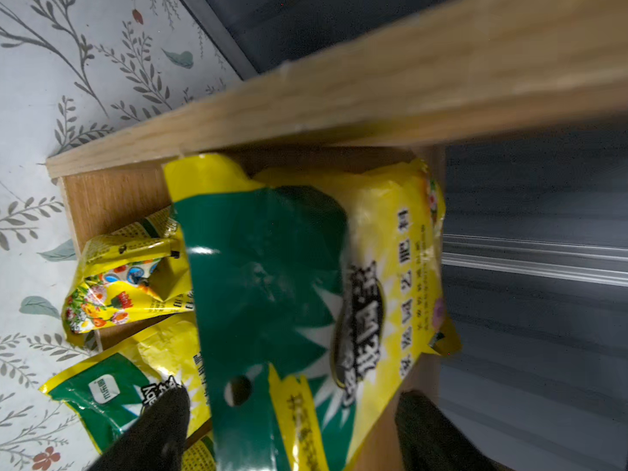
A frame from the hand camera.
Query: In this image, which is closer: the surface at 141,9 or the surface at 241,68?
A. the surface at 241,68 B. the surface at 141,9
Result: B.
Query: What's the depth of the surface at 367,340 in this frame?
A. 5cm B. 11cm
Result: B.
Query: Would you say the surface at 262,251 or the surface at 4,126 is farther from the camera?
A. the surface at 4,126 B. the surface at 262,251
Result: A.
